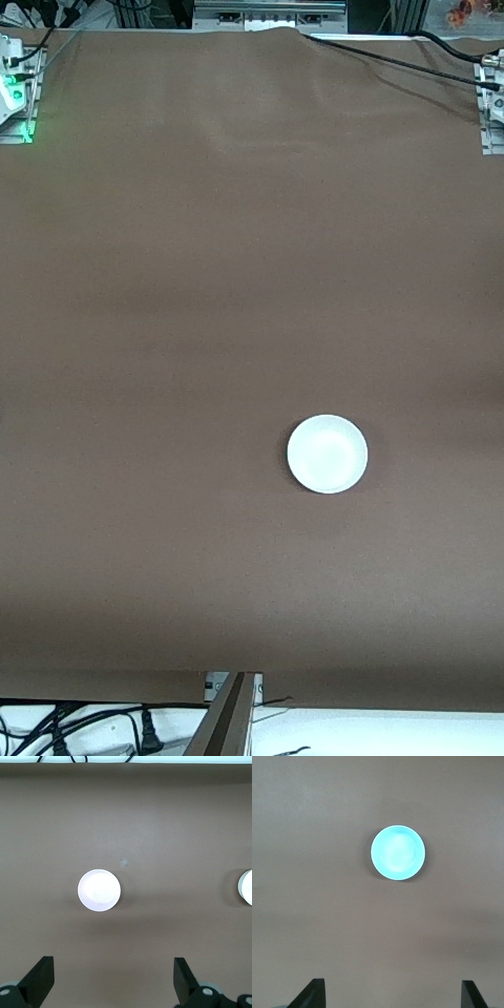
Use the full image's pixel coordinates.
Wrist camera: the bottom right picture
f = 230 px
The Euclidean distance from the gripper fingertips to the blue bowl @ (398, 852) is 429 mm.
